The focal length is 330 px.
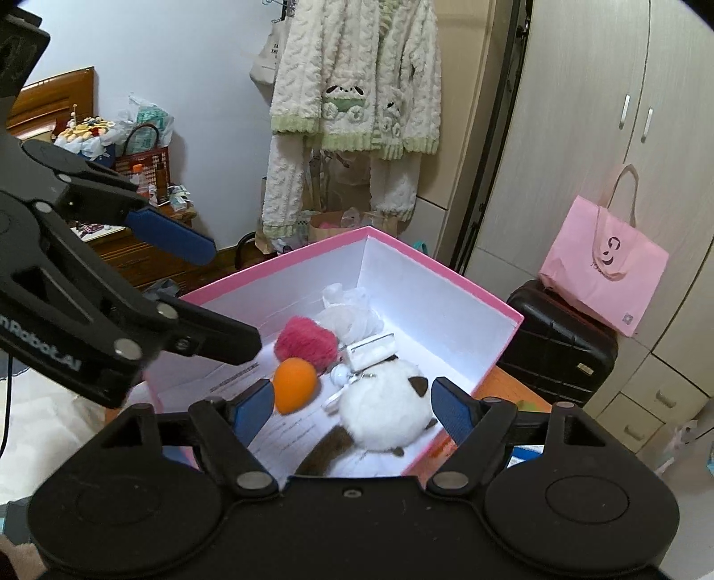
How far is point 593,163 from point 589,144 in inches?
2.09

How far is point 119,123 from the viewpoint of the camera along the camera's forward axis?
791 millimetres

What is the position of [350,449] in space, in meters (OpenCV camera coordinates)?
(-0.001, 0.114, 0.260)

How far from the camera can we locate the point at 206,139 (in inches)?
46.16

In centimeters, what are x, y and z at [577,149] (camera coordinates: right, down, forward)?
(61.2, -44.0, 67.5)

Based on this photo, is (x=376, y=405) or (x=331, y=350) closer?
(x=376, y=405)

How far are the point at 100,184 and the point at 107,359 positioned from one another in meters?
0.114

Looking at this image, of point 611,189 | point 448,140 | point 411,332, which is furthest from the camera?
point 448,140

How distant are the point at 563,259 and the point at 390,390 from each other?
0.725 meters

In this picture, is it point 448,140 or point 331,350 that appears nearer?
point 331,350

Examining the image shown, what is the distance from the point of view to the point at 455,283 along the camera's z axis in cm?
33.3

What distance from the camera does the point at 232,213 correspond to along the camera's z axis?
58.11 inches

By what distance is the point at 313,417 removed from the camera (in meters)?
0.302

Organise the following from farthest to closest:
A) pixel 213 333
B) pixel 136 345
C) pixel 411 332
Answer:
pixel 411 332 > pixel 213 333 > pixel 136 345

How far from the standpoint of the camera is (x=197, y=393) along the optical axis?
292 millimetres

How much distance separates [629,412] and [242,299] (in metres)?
1.246

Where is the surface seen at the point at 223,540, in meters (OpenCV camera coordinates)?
(-0.020, 0.035, 0.039)

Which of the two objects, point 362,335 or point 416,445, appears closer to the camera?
point 416,445

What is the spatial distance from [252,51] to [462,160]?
974 millimetres

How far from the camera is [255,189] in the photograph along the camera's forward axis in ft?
4.850

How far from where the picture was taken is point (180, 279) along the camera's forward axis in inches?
43.17

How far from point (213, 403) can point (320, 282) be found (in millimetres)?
276

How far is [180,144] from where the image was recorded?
3.630 feet
